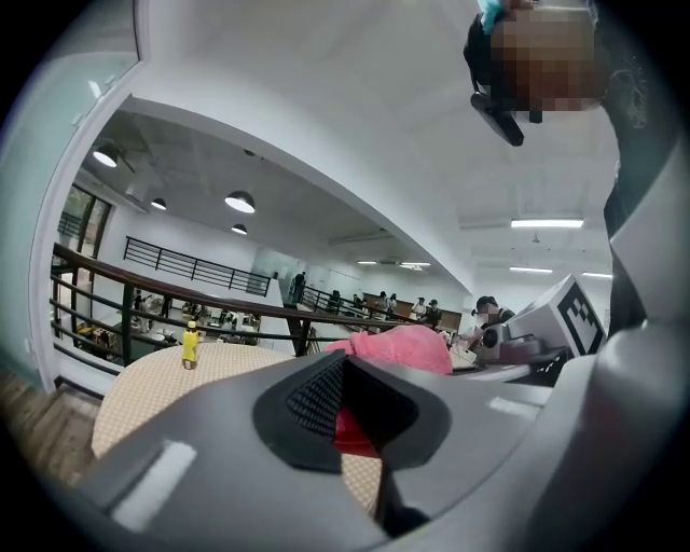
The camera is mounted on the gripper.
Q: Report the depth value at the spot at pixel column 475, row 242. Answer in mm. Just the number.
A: 4834
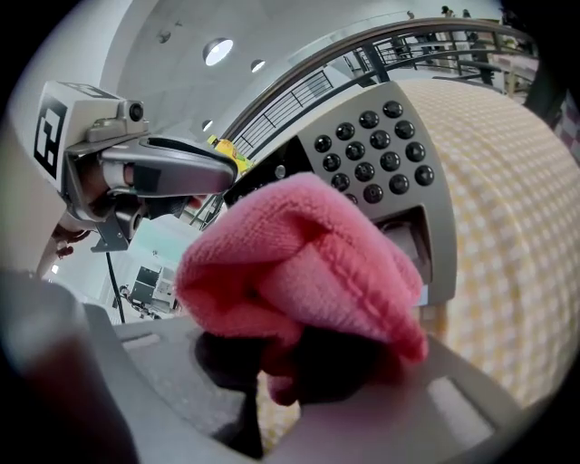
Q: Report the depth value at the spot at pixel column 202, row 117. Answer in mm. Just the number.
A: 4259
